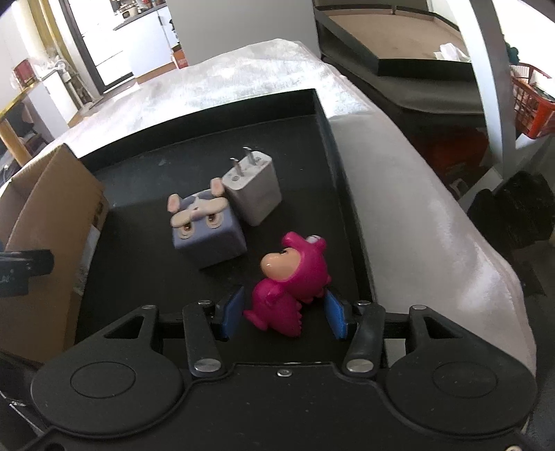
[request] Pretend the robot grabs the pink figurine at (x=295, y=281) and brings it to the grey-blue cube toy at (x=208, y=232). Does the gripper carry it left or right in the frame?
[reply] left
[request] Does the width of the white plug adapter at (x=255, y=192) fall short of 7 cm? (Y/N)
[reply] Y
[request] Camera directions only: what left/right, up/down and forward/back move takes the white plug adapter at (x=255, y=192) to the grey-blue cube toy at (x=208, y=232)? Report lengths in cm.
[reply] left: 2.7 cm, down: 2.7 cm, back: 1.9 cm
